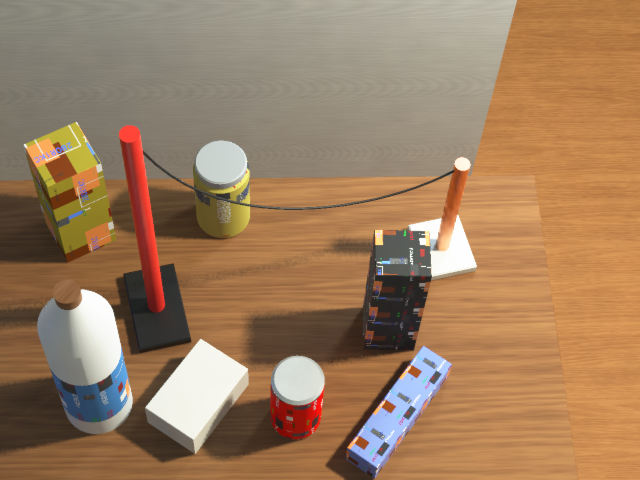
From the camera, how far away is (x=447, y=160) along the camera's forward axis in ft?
7.914

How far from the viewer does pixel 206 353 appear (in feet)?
5.381

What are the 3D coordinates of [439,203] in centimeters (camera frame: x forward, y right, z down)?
(182.9, 17.2, -5.3)

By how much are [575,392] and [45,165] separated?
1.266 metres

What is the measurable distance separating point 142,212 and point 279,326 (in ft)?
1.047

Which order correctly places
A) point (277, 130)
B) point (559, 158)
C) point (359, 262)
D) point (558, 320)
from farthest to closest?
point (559, 158), point (558, 320), point (277, 130), point (359, 262)

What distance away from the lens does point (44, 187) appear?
1.613m

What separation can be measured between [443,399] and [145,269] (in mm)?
428

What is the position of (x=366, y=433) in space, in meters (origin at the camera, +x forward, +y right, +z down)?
(1.605, 0.059, 0.245)

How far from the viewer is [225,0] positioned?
1993 millimetres

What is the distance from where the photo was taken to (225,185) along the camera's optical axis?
166.8 centimetres

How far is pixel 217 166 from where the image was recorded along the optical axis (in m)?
1.675

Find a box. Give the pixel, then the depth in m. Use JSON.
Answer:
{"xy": [396, 289], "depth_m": 1.557}

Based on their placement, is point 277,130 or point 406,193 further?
point 277,130

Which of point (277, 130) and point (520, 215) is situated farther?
point (277, 130)

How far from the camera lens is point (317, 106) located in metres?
2.246

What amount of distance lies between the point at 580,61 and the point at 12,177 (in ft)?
4.249

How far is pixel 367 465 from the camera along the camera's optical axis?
1.597 m
